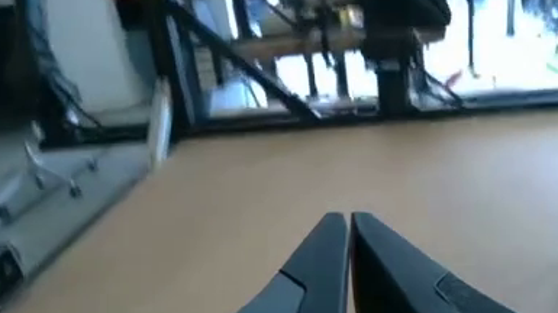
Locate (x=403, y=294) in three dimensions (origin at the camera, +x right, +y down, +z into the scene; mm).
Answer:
(18, 20, 67)

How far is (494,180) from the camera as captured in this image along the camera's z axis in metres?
0.482

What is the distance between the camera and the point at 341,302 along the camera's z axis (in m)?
0.065

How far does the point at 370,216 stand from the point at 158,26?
28.48 inches

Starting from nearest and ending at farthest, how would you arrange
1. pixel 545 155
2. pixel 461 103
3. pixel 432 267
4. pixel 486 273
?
pixel 432 267, pixel 486 273, pixel 545 155, pixel 461 103

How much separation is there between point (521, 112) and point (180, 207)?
482 mm

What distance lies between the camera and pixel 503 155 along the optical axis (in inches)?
20.95

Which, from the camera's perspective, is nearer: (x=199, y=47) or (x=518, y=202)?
(x=518, y=202)

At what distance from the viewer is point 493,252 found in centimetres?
37.6

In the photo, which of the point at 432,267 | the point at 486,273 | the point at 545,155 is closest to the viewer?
the point at 432,267

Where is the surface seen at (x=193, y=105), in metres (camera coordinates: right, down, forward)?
(-0.144, -0.087, 0.815)

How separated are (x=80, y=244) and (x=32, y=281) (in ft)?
0.203

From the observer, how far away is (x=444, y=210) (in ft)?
1.465

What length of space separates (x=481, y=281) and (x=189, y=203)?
0.338 meters

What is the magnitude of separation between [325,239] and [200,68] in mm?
744

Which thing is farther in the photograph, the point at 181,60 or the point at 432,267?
the point at 181,60

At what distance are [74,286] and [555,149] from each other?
528mm

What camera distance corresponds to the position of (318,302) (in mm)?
64

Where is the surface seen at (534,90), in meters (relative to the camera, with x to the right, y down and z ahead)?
(0.380, -0.098, 0.674)

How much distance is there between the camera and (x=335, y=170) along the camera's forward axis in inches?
22.66

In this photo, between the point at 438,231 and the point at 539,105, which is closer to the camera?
the point at 438,231

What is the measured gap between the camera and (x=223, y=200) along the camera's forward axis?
0.553 m

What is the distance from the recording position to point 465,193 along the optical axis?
1.535 feet
